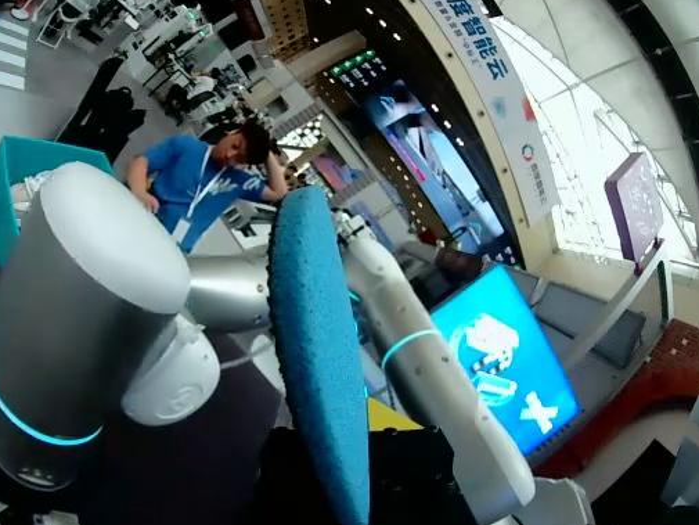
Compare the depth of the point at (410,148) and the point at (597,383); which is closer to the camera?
The point at (597,383).

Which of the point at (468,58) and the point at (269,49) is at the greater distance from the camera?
The point at (269,49) is further away.

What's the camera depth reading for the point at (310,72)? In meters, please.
Close to 5.65m.

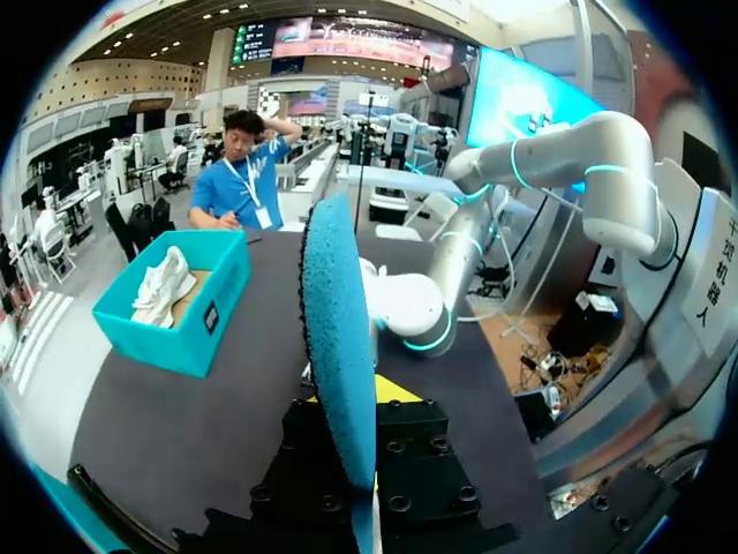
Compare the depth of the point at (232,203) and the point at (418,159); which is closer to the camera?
The point at (232,203).

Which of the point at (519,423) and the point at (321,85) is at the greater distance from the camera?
The point at (321,85) is further away.

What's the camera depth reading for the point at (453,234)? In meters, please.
Close to 0.47m.

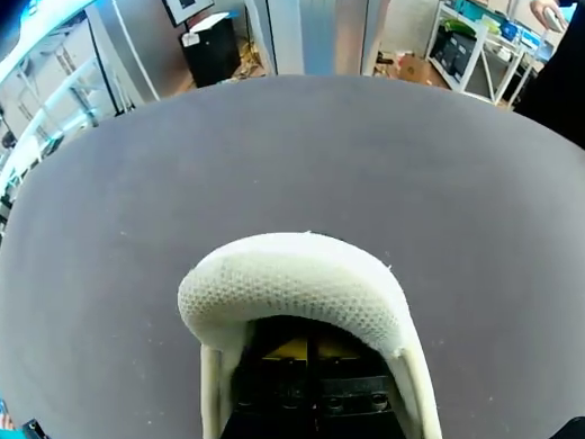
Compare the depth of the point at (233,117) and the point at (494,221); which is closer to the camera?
The point at (494,221).

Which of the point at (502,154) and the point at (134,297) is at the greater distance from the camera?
The point at (502,154) is further away.

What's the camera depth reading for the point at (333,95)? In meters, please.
Close to 0.24m.

